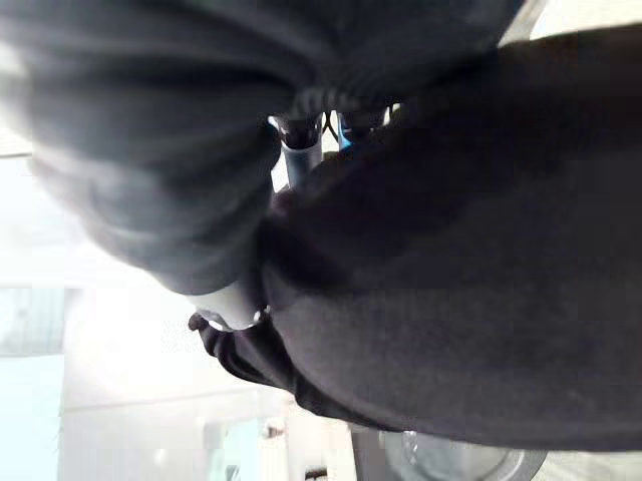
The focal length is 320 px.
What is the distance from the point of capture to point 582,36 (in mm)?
129

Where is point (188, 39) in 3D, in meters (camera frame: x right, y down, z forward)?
(-0.023, -0.042, 0.062)

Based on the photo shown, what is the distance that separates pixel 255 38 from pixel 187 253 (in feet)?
0.216

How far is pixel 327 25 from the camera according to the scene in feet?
0.251

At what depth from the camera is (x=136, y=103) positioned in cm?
6.6

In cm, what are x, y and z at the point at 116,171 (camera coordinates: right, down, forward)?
(-4.5, -2.0, 7.7)

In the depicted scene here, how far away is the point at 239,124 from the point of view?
8.1 centimetres

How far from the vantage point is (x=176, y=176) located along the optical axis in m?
0.082

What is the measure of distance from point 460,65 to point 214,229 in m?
0.107

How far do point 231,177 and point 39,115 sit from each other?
44 mm

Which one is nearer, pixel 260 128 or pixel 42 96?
pixel 42 96

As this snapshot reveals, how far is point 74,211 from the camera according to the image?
3.57 inches

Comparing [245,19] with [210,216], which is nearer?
[245,19]

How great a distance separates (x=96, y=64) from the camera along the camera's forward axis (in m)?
0.060

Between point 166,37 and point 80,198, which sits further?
point 80,198

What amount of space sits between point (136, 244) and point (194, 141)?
0.042 metres

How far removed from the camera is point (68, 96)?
2.49 inches

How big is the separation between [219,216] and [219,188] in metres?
0.011

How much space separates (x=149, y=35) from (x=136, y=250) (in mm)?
63

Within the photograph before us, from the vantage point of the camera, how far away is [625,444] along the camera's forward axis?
17.1cm

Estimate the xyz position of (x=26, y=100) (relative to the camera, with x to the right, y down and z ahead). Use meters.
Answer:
(-0.057, -0.032, 0.064)
